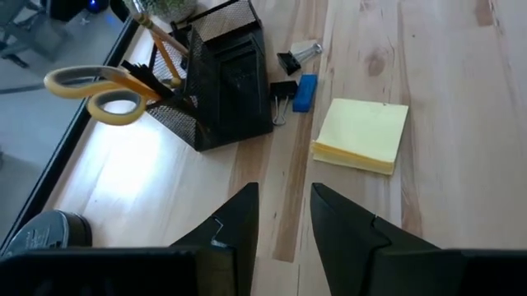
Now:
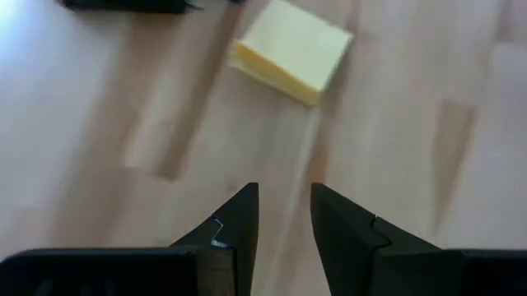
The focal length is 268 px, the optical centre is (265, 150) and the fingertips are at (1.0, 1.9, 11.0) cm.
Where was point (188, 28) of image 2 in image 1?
[277, 141]
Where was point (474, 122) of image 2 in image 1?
out of view
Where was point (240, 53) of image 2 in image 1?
[315, 149]
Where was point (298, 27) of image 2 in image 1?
[359, 115]
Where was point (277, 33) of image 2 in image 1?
[343, 125]
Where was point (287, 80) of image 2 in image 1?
[361, 159]
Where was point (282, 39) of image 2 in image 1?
[348, 128]
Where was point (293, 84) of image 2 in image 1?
[367, 161]
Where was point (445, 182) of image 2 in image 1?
out of view
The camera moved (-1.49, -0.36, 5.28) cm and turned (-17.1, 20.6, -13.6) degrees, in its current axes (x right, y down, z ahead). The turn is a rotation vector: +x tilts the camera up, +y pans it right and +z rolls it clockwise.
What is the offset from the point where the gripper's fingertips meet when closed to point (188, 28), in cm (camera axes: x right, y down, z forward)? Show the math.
Match in image 1: (277, 141)
Lens distortion: small, but there's too little parallax to triangulate reliably
Estimated depth ≈ 22.6 cm
Right of the camera = (x - centre x) × depth / focal length = (188 - 265) × 22.6 / 268 = -6.5 cm
Down from the camera = (y - centre y) × depth / focal length = (28 - 150) × 22.6 / 268 = -10.3 cm
From the fingertips = (right, down, depth) - fingertips = (-6.5, -10.3, 22.6) - (1.0, 1.9, 11.0) = (-7.5, -12.2, 11.6) cm
Would the fingertips close on that exact spot? no
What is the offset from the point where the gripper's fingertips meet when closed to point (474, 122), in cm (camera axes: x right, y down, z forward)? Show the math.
Match in image 1: out of view, so can't triangulate
Estimated depth ≈ 22.1 cm
Right of the camera ≈ 17.5 cm
Down from the camera ≈ -2.3 cm
From the fingertips = (right, down, depth) - fingertips = (17.5, -2.3, 22.1) - (1.0, 1.9, 11.0) = (16.5, -4.2, 11.1) cm
Would the fingertips close on that exact spot? no
